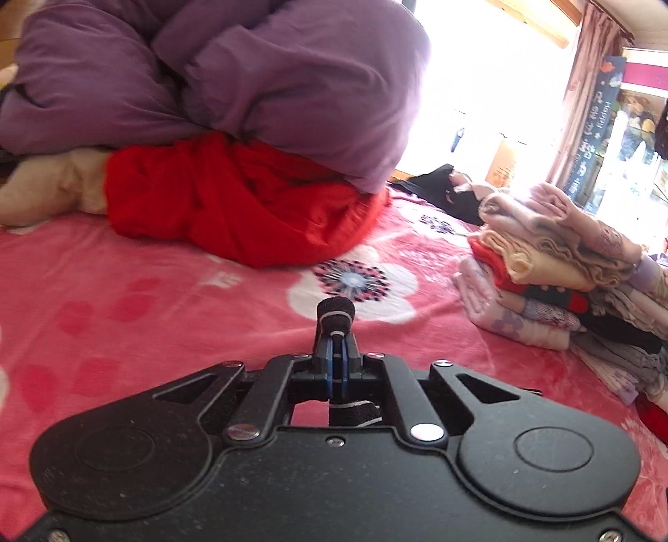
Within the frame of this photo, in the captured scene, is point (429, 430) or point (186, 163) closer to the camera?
point (429, 430)

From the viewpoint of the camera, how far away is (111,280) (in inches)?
11.20

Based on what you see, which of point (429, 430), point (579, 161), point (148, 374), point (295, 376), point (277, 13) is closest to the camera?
point (429, 430)

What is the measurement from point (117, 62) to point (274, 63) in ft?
0.78

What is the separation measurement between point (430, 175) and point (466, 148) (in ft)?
7.54

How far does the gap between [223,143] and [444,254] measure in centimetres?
46.4

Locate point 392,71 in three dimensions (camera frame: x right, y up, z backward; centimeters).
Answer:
(7.8, 27.4, -36.4)

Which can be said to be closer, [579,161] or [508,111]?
[579,161]

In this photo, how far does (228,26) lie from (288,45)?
143 mm

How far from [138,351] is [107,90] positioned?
34.2cm

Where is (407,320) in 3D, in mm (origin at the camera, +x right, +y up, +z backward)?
(89, -64, -379)

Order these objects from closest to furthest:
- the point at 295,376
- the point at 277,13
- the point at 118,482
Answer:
1. the point at 118,482
2. the point at 295,376
3. the point at 277,13

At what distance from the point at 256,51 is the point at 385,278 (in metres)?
0.38

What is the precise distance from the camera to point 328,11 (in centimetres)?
31.6

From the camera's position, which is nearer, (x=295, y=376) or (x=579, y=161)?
(x=295, y=376)

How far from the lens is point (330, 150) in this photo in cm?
39.7

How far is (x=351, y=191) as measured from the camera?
49.2 centimetres

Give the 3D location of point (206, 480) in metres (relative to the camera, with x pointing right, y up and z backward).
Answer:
(-0.024, -0.040, -0.045)

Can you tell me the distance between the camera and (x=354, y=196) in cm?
50.9

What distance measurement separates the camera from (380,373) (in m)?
0.10

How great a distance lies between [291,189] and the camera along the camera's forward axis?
422mm

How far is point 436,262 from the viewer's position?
1.891ft

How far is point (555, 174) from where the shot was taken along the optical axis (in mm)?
1715
